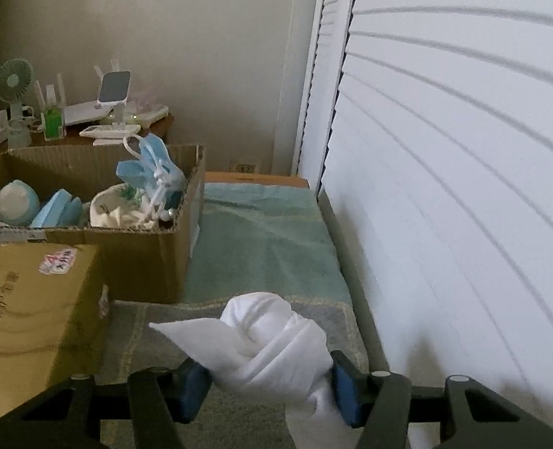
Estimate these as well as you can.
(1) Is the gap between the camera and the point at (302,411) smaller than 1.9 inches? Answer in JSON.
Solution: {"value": false}
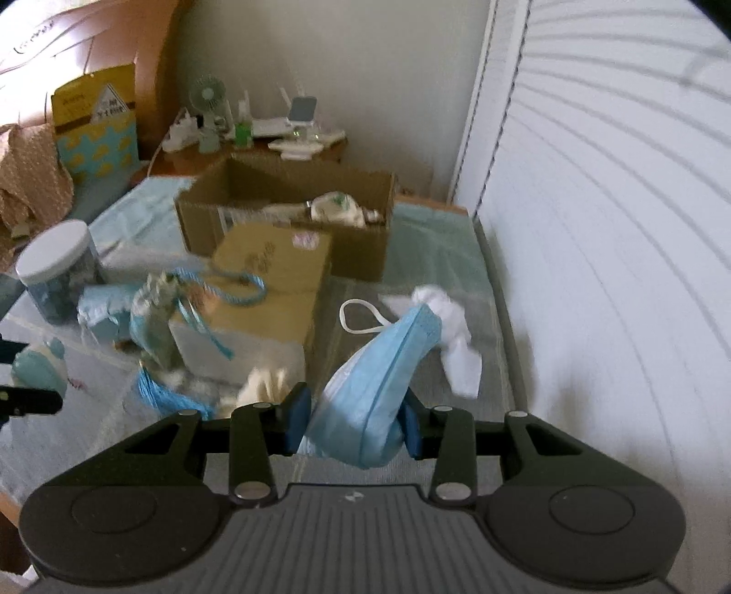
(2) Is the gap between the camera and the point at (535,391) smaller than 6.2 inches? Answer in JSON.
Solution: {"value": false}
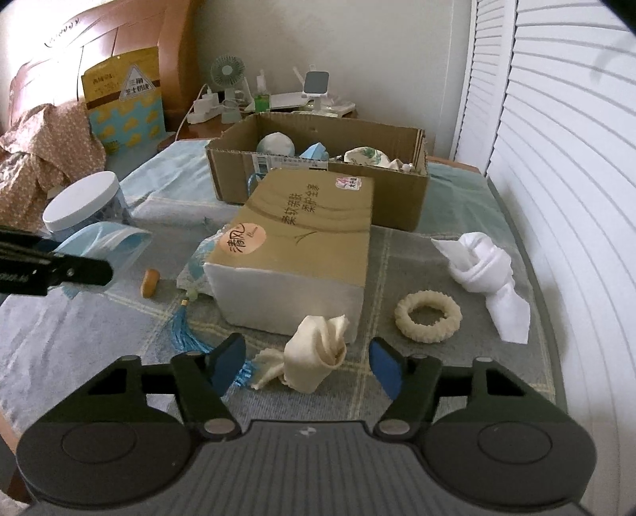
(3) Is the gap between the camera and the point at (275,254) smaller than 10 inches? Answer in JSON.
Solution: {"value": true}
